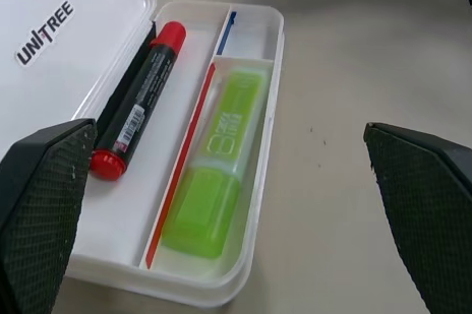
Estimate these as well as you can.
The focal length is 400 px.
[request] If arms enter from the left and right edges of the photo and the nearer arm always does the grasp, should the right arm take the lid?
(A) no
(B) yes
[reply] (A) no
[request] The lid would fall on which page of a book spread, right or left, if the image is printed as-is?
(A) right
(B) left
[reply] (B) left
